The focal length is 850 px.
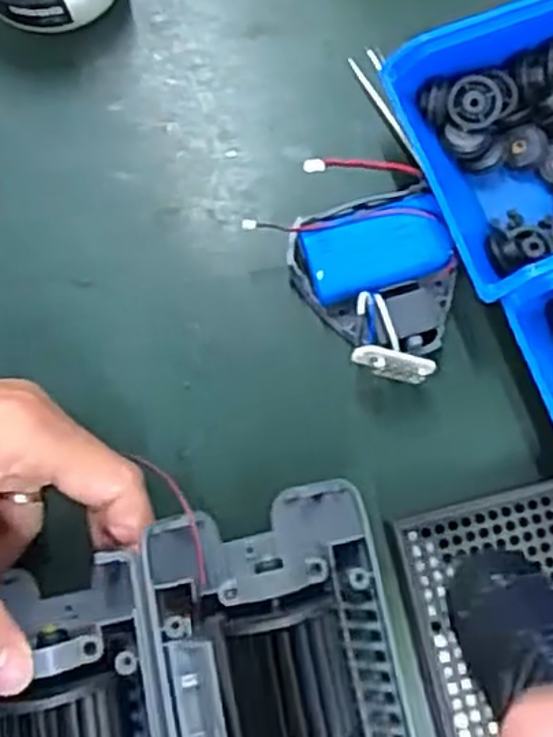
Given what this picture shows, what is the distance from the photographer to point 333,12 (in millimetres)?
418

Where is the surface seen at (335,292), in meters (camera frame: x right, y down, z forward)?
(0.026, -0.035, 0.376)

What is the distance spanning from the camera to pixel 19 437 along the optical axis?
0.319 meters

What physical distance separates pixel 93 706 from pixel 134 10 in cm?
32.0

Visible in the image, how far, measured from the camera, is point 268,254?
1.312ft

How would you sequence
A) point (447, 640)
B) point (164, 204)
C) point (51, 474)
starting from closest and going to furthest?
point (51, 474)
point (447, 640)
point (164, 204)

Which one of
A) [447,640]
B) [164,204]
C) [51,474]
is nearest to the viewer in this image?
[51,474]

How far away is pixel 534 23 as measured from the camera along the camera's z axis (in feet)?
1.186

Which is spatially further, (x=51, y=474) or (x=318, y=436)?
(x=318, y=436)

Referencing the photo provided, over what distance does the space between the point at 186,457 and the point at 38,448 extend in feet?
0.265

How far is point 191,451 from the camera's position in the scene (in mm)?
386

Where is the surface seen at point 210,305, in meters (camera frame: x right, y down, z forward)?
(-0.030, -0.031, 0.397)

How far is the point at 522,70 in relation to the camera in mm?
380

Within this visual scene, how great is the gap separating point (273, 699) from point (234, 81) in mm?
275

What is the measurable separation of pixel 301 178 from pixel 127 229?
8.8cm

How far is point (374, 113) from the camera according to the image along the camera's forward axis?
1.339ft

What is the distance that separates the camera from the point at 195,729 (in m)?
0.318

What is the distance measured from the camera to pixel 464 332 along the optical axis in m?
0.385

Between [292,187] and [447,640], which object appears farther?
[292,187]

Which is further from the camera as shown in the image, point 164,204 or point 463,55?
point 164,204

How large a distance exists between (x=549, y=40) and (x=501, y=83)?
0.034 m

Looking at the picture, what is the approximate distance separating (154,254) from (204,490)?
4.36 inches

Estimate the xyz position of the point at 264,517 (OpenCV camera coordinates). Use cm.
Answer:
(-0.5, 6.2, 38.3)
